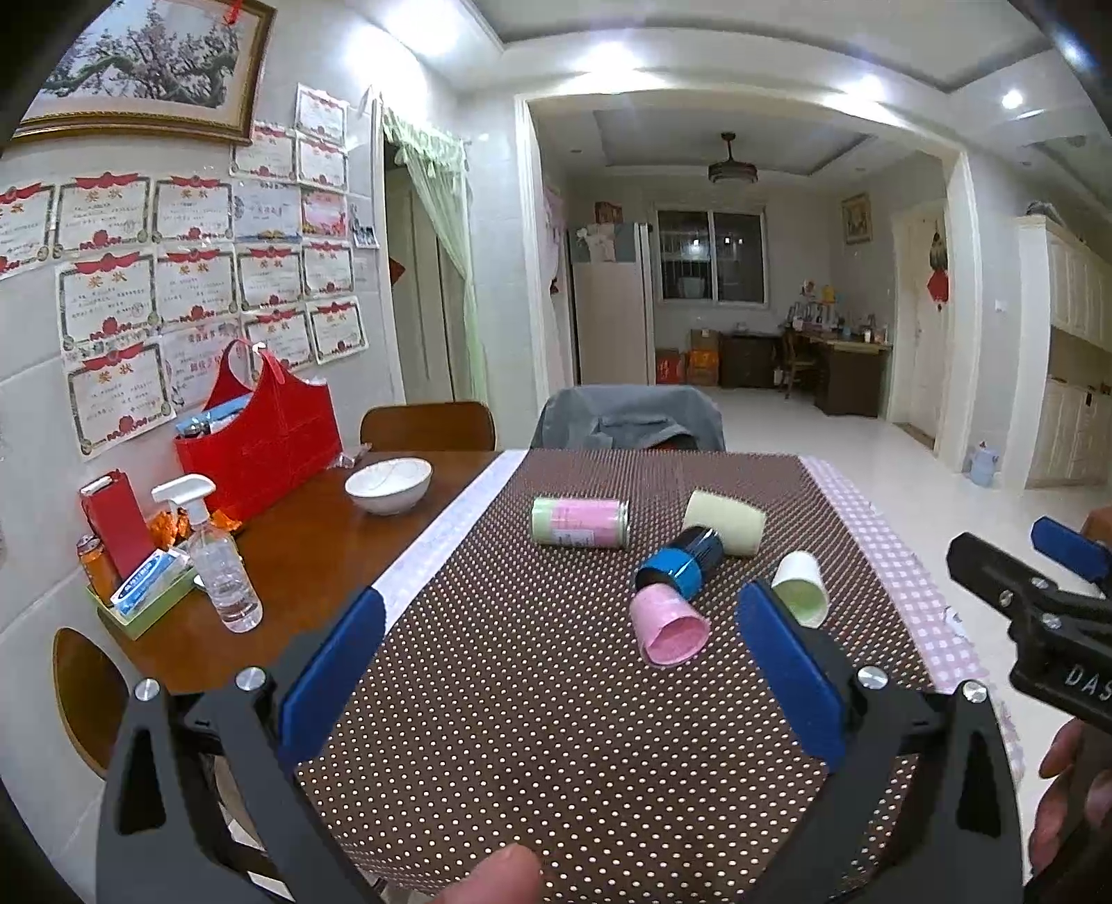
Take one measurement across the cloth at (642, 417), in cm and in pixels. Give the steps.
True size ≈ 49.7 cm
Endpoints: (540, 416), (722, 419)
Size in pixels = √((722 − 540)² + (419 − 416)²) = 182 px
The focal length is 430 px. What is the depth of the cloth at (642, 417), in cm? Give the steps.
Depth = focal length × true size / size in pixels = 430 × 49.7 / 182 = 117.4 cm
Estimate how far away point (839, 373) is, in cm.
326.8
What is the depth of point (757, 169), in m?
3.580
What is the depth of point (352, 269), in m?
1.298
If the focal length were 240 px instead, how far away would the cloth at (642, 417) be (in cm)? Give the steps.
Depth = focal length × true size / size in pixels = 240 × 49.7 / 182 = 65.5 cm
